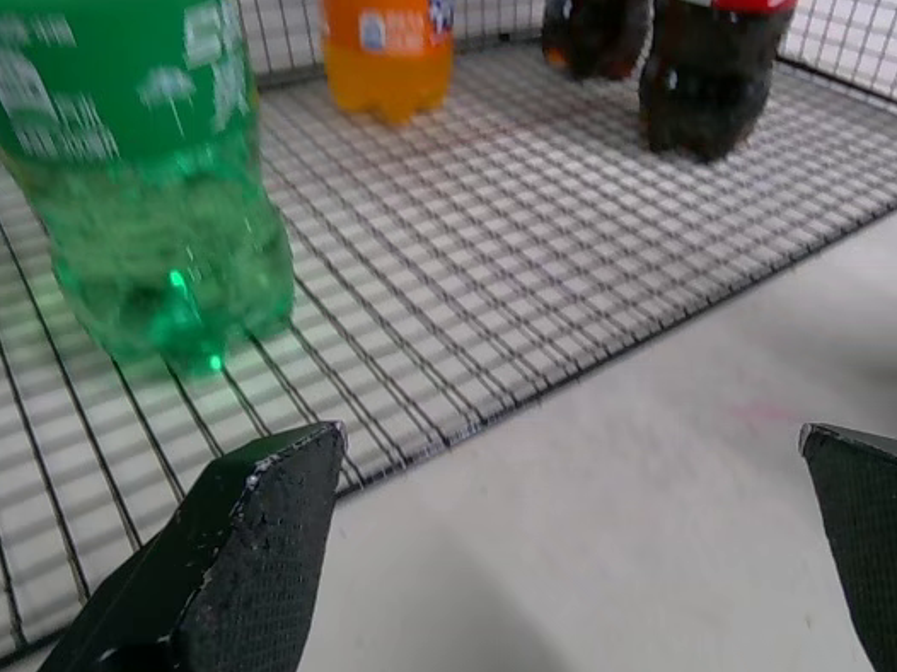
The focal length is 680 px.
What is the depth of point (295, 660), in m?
0.082
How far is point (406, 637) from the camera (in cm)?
14.2
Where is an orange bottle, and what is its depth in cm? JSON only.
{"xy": [386, 43], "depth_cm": 29.3}
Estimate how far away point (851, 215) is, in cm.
29.3
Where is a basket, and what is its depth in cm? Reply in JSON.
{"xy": [532, 253], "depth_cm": 25.4}
